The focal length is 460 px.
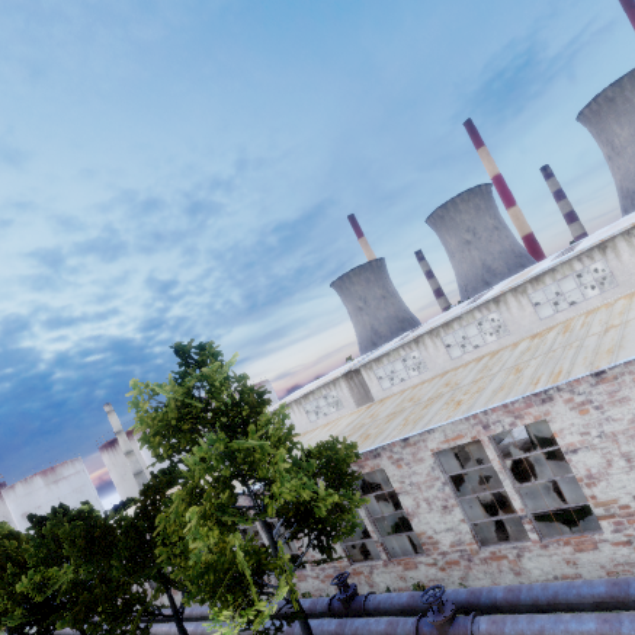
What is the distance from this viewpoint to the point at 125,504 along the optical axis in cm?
7152

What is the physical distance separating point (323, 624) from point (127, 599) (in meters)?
7.15

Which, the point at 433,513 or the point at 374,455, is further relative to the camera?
the point at 374,455

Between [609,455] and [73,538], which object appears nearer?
[609,455]

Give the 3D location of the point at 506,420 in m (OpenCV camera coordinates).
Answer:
(4.98, 2.75, 11.53)

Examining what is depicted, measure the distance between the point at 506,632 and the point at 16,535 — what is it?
1306 inches

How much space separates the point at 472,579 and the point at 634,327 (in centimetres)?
867

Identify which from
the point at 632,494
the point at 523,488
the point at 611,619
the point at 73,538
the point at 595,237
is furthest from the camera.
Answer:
the point at 595,237

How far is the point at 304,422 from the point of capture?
50388 millimetres

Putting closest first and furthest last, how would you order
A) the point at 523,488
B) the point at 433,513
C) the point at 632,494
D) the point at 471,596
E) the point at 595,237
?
the point at 632,494, the point at 471,596, the point at 433,513, the point at 523,488, the point at 595,237

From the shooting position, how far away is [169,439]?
41.0ft

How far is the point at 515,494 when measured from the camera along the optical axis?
1174cm

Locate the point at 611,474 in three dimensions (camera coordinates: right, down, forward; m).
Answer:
(6.93, 3.74, 10.00)

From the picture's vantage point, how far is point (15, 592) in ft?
68.7

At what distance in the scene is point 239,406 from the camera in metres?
11.6

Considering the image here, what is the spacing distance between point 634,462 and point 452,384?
714cm

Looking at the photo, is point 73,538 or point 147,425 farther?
point 73,538

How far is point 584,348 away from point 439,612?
754 centimetres

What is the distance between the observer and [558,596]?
29.8 feet

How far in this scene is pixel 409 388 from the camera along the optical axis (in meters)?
20.4

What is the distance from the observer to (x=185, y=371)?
12122 mm

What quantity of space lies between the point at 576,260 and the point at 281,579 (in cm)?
2780

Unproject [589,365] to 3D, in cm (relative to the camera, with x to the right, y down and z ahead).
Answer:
(644, 117, 1021)
